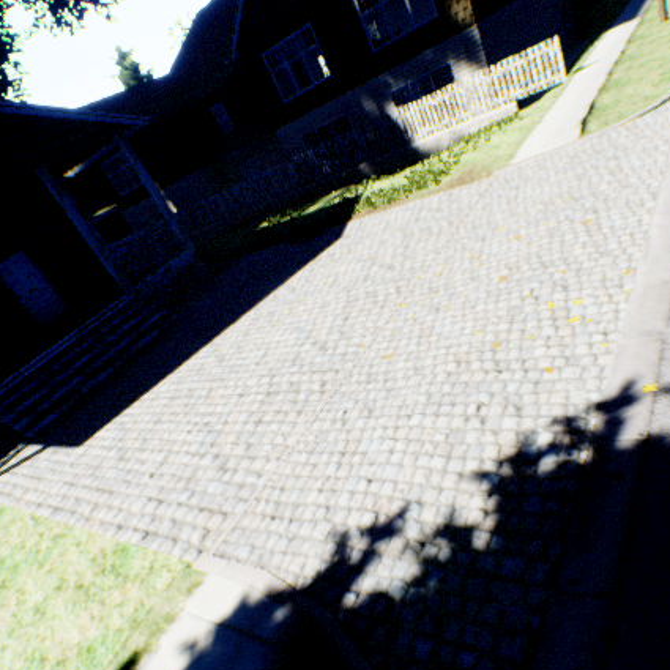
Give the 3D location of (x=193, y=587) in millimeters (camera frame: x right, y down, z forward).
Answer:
(-1283, 2293, 4356)

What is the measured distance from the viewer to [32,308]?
654 inches

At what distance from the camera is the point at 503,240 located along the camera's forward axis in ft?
26.2

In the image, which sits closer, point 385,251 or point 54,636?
point 54,636

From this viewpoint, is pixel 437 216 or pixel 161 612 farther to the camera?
pixel 437 216

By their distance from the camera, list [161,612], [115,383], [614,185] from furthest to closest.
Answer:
[115,383], [614,185], [161,612]

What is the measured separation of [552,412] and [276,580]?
2750mm

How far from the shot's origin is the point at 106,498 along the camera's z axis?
6.75 m

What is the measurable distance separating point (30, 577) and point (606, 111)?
13395mm

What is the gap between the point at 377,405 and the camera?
18.5 ft

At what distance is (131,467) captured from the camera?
23.7 feet

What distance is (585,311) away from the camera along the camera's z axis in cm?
538

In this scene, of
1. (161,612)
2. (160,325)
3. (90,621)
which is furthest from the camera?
(160,325)

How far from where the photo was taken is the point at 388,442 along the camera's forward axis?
4.93m

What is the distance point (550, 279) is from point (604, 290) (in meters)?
0.77

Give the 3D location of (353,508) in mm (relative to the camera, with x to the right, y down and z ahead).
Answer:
(171, 1556, 4344)

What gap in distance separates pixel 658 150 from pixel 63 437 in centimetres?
1157

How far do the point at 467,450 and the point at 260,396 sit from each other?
370cm

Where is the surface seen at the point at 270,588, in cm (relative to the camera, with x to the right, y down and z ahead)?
(-52, 207, 391)

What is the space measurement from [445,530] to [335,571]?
3.07ft

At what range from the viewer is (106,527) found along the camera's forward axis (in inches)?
240

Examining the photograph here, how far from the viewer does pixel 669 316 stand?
4738mm
